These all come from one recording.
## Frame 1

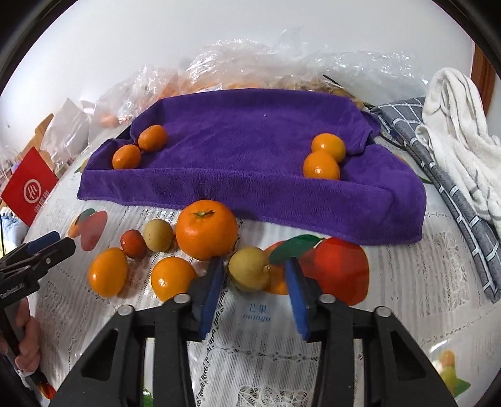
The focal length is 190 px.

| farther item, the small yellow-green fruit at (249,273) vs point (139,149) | Point (139,149). |
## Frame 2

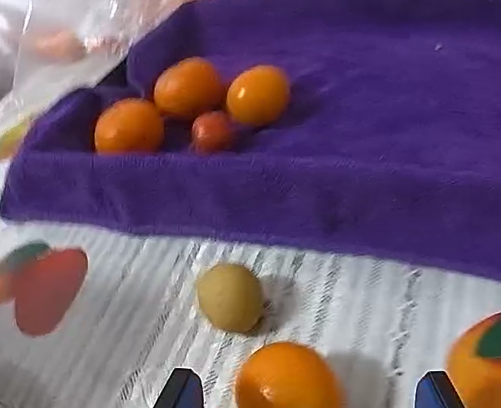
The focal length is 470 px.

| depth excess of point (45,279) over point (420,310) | 0.067 meters. |
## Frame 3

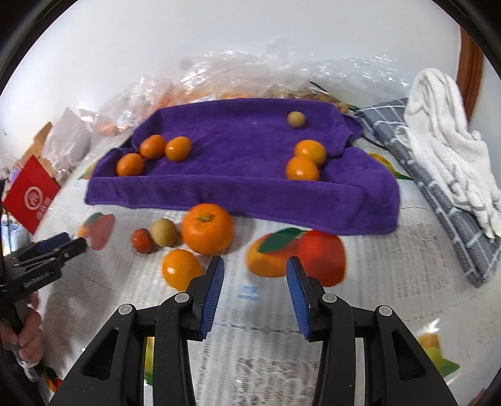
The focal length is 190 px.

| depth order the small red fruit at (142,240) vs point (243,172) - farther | Point (243,172). |
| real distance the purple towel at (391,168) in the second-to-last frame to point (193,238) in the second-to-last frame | 0.096 meters. |
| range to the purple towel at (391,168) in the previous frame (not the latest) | 0.158 meters. |
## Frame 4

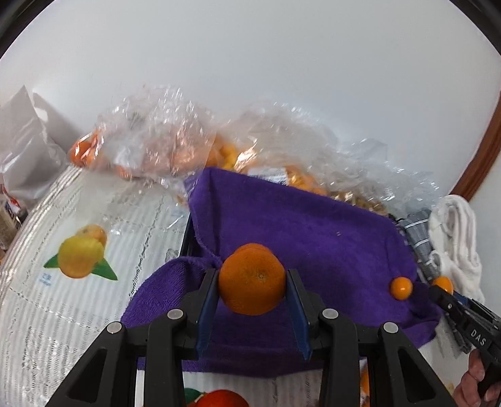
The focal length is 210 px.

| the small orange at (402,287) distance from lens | 0.207 meters. |
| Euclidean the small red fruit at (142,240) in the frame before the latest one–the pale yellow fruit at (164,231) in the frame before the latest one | 0.024 meters. |
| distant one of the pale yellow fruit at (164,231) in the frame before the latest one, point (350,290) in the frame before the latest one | The pale yellow fruit at (164,231) in the frame before the latest one. |
